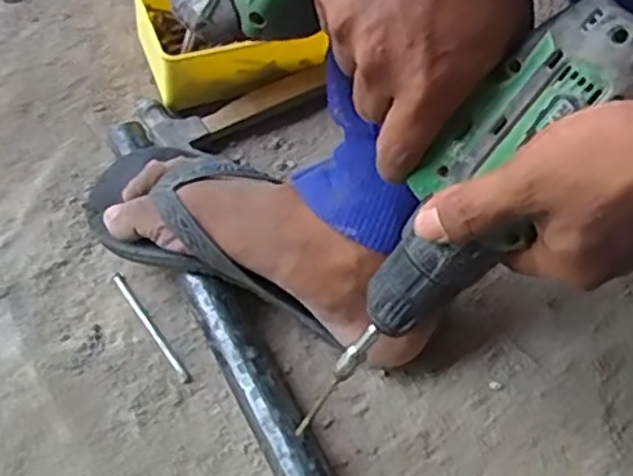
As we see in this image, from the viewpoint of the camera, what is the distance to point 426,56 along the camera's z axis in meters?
0.319

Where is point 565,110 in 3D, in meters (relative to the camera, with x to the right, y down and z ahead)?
(0.106, -0.055, 0.317)

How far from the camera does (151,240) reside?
0.522 metres

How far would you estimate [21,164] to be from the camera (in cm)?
61.9

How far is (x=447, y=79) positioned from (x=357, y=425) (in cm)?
26.8

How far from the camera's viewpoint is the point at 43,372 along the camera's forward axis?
52.6cm

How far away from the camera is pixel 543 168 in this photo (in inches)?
12.05

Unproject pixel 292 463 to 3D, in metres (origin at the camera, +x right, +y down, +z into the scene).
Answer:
(-0.013, 0.128, 0.463)

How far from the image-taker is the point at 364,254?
47.3 cm

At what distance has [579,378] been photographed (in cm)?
53.7

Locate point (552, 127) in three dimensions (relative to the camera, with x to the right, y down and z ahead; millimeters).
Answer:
(99, -47, 312)

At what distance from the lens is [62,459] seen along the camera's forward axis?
0.492 meters

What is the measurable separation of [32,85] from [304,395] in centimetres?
35.8

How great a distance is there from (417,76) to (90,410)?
319 millimetres

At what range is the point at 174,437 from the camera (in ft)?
1.663

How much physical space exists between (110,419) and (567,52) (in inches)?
14.30
